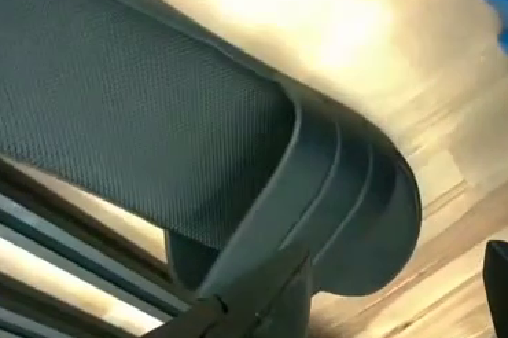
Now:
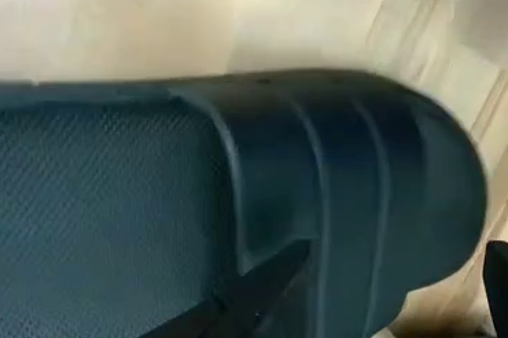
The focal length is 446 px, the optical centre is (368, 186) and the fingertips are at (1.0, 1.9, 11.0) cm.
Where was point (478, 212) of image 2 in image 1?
[399, 261]
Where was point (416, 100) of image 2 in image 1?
[403, 166]
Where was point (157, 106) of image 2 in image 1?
[260, 79]
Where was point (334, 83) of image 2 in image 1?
[362, 125]
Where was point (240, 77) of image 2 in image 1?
[309, 92]
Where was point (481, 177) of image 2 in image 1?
[414, 242]
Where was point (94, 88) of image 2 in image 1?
[232, 49]
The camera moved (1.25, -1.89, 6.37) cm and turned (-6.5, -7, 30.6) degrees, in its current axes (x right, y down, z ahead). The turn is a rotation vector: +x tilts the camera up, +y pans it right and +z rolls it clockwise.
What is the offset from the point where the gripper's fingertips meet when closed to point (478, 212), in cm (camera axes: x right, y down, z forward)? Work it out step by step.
Match in image 1: (399, 261)
Lens distortion: small
Without the rotation = (399, 261) rotated by (6.5, 7, -30.6) degrees = (473, 172)
Shift in y = 172 - 212 = -40 px
Pixels from centre = 172 - 186 = -14 px
Depth = (focal length × move down - pixels from centre × move ahead) / shift = (446 × (-1.89) - (-14) × 6.37) / (-40) = (-842.94 - (-89.18)) / (-40) = -753.76 / (-40) = 18.8 cm
Right of the camera = (x - centre x) × depth / focal length = (478 - 368) × 18.8 / 446 = 4.6 cm
Down from the camera = (y - centre y) × depth / focal length = (212 - 186) × 18.8 / 446 = 1.1 cm
From the fingertips = (right, down, depth) - fingertips = (4.6, 1.1, 18.8) - (1.0, 1.9, 11.0) = (3.6, -0.8, 7.8) cm
Would the fingertips close on that exact spot? no
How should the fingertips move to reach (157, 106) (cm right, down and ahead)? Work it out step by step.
Match in image 1: (260, 79)
Lens distortion: small
Without the rotation = (260, 79) rotated by (6.5, 7, -30.6) degrees = (260, 87)
Shift in x = 260 - 157 = 103 px
Pixels from centre = 260 - 368 = -108 px
Depth = (focal length × move right - pixels from centre × move ahead) / shift = (446 × 1.25 - (-108) × 6.37) / 103 = (557.5 - (-687.96)) / 103 = 1245.46 / 103 = 12.1 cm
Right of the camera = (x - centre x) × depth / focal length = (157 - 368) × 12.1 / 446 = -5.7 cm
Down from the camera = (y - centre y) × depth / focal length = (106 - 186) × 12.1 / 446 = -2.2 cm
From the fingertips = (right, down, depth) - fingertips = (-5.7, -2.2, 12.1) - (1.0, 1.9, 11.0) = (-6.7, -4.1, 1.1) cm
Would the fingertips close on that exact spot? no
